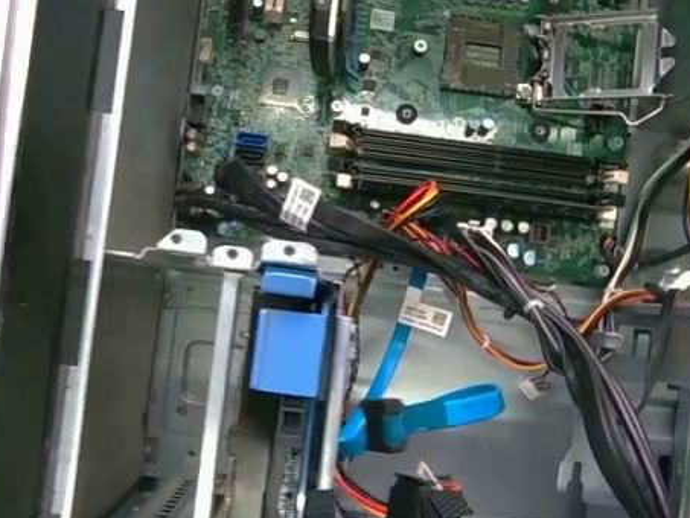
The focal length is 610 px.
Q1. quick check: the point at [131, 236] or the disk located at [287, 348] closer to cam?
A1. the disk located at [287, 348]

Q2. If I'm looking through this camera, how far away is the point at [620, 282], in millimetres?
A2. 322 mm

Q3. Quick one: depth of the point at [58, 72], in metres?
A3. 0.177 m

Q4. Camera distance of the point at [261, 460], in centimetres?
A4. 19.2 cm

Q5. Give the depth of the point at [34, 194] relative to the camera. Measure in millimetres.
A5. 175 mm

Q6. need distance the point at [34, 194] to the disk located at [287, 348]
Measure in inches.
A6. 3.4 in

